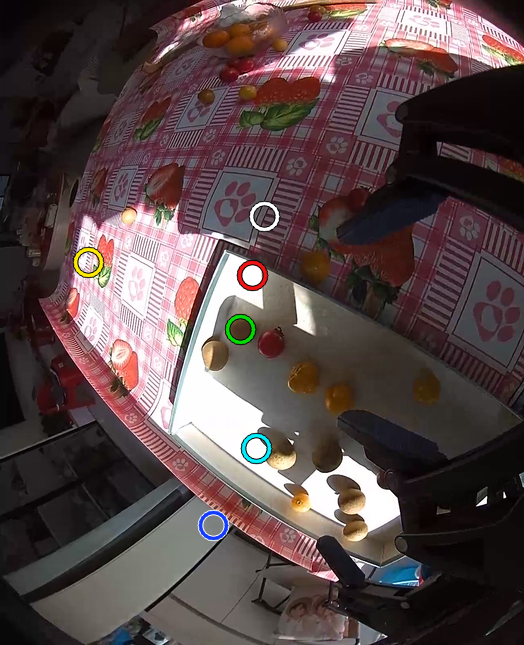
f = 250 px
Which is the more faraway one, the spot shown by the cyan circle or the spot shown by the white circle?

the spot shown by the cyan circle

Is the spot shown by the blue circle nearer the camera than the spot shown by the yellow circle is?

no

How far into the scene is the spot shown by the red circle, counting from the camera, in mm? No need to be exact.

205 mm

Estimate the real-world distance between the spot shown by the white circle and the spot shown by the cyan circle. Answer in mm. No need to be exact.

219 mm

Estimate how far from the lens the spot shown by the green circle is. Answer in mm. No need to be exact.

203 mm

